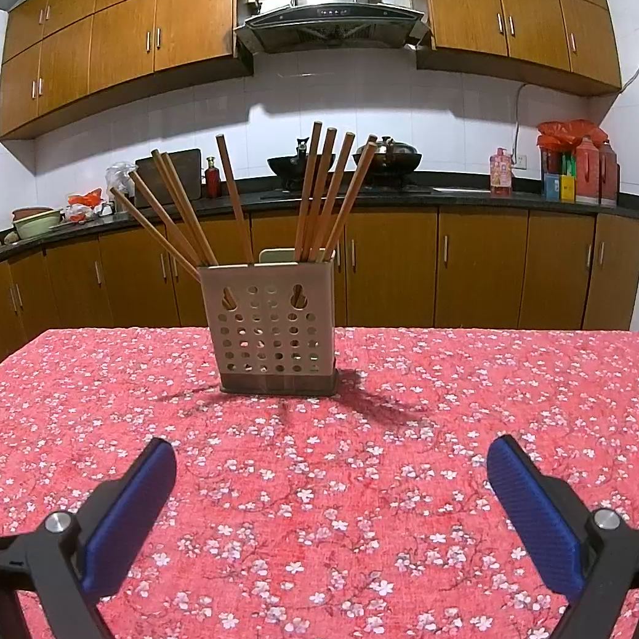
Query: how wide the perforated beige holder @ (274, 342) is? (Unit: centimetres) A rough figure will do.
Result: 13 centimetres
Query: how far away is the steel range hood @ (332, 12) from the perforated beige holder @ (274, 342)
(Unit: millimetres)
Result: 1623 millimetres
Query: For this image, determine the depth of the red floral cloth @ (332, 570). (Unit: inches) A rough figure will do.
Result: 8 inches
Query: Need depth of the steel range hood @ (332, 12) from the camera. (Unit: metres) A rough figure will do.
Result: 1.18 metres
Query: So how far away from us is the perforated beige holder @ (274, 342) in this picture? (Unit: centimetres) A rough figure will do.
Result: 38 centimetres
